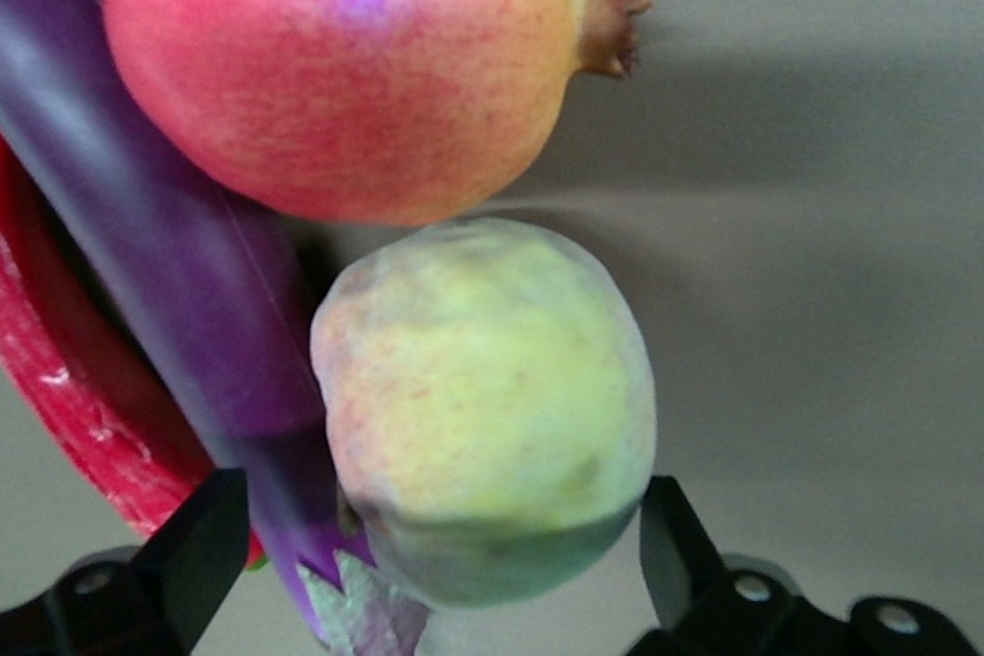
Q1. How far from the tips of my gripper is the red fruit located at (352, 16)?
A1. 12.0 centimetres

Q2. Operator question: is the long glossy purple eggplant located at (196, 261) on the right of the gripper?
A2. No

